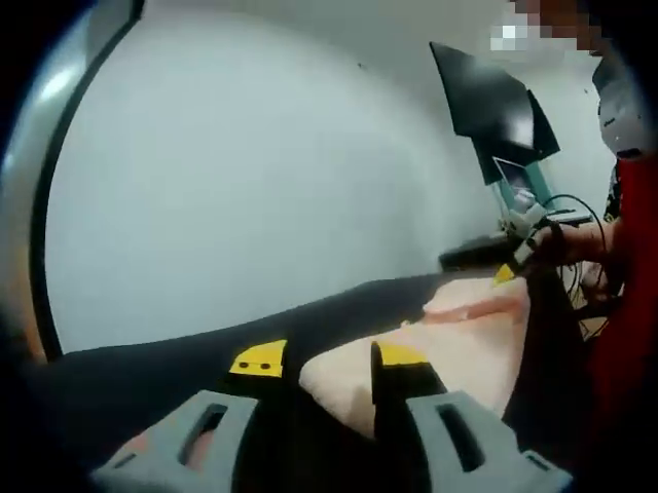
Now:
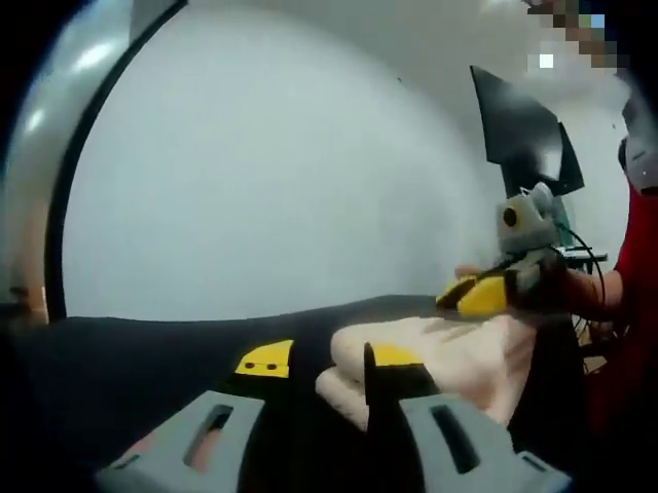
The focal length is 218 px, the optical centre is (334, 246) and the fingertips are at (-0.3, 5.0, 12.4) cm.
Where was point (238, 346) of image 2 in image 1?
[232, 348]
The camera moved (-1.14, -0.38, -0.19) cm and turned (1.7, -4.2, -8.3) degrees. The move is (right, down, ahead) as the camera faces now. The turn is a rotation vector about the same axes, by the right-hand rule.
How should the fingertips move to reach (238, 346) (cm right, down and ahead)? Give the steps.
Same point in image 1: (232, 348)
Lens distortion: too large to triangulate
Depth: about 30.9 cm
Right of the camera: about -16.1 cm
Down from the camera: about 16.6 cm
Offset = (right, down, depth) - fingertips = (-16.1, 16.6, 30.9) - (-0.3, 5.0, 12.4) = (-15.8, 11.6, 18.5) cm
Between the fingers? no
